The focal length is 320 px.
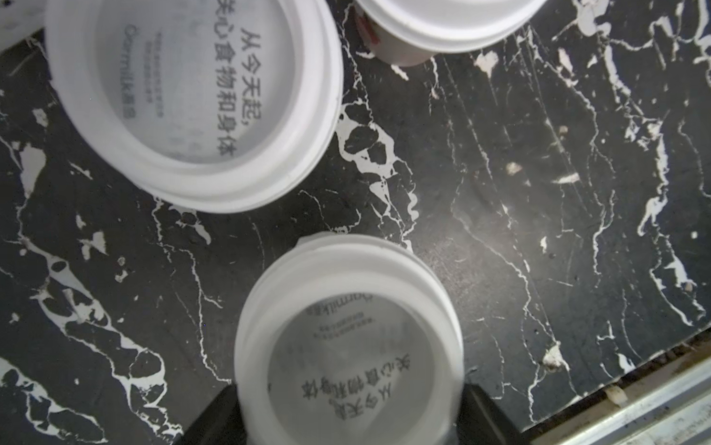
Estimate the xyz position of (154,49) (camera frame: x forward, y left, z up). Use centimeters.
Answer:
(8.3, 5.2, 4.2)

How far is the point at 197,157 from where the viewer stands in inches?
3.36

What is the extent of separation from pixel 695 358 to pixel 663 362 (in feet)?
0.066

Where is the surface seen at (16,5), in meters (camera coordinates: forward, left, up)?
(0.115, 0.124, 0.074)

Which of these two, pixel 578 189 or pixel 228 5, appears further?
pixel 578 189

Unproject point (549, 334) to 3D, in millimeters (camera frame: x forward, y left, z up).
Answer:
(180, -108, -58)

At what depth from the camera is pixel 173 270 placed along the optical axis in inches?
6.24

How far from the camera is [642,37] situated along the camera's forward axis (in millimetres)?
160

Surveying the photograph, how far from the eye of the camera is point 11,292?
154 millimetres

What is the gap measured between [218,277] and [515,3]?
0.514 feet

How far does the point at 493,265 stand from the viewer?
0.171 m

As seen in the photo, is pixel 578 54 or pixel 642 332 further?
pixel 642 332

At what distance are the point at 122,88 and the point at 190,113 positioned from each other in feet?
0.055

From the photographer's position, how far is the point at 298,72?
82 millimetres

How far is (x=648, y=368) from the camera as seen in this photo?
0.191m

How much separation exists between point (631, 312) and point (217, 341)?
22.9 cm

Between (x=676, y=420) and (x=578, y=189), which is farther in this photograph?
(x=676, y=420)

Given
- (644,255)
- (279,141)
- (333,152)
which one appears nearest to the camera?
(279,141)

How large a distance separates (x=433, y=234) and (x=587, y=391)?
0.131 meters

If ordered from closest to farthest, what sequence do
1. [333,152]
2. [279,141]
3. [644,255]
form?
[279,141]
[333,152]
[644,255]

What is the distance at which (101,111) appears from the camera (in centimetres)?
7.9

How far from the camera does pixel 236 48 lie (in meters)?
0.084

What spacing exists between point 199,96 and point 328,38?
1.45 inches
